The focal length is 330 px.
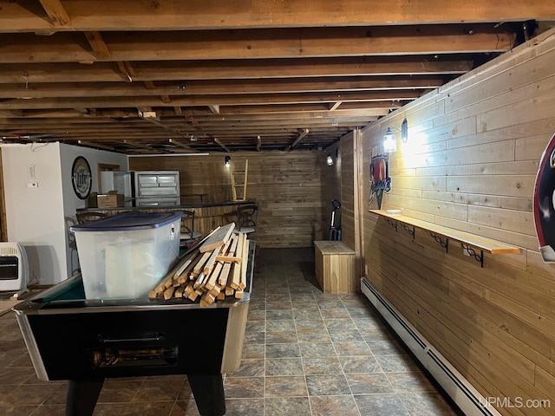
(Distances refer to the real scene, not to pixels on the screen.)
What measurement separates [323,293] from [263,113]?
8.90 ft

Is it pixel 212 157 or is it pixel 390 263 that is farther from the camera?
pixel 212 157

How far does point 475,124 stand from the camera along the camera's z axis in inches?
83.5

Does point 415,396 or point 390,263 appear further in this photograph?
point 390,263

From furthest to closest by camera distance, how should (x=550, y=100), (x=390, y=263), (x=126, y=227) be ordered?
(x=390, y=263)
(x=126, y=227)
(x=550, y=100)

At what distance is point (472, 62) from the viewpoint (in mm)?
2242

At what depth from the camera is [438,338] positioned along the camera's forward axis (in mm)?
2676

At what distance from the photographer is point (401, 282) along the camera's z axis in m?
3.44

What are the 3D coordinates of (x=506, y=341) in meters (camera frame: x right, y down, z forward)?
(1.31, 0.76, 1.88)

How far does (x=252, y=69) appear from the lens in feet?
7.31

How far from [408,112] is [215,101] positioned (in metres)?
1.84

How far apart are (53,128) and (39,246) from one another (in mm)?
2405

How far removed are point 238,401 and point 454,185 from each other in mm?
2269

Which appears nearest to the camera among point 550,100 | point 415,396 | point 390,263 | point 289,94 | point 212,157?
point 550,100

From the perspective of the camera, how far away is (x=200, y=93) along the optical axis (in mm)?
2594

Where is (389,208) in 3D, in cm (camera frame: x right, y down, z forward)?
(125, 0, 366)

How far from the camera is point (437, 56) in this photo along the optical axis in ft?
7.48

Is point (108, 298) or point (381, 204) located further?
point (381, 204)

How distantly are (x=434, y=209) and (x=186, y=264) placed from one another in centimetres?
196

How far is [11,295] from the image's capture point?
16.4ft

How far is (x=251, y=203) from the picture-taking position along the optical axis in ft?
22.1

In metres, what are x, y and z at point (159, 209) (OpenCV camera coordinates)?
(-2.23, 0.02, 6.25)

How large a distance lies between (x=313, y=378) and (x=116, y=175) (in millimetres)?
6112
